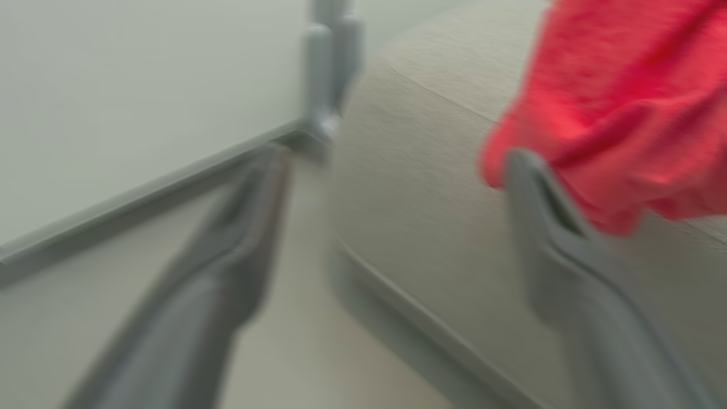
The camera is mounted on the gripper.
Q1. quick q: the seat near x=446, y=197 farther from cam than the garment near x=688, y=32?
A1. Yes.

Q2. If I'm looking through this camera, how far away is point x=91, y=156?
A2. 63.7 centimetres.

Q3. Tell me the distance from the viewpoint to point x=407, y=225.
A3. 50.8 centimetres.

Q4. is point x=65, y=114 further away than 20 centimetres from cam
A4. Yes.

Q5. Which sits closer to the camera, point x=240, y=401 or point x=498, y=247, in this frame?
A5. Point x=498, y=247.

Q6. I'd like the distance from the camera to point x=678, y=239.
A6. 36.0 centimetres.

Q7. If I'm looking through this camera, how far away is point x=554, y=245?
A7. 8.3 centimetres.

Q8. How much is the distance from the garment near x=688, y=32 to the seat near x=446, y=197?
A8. 28.5 centimetres.

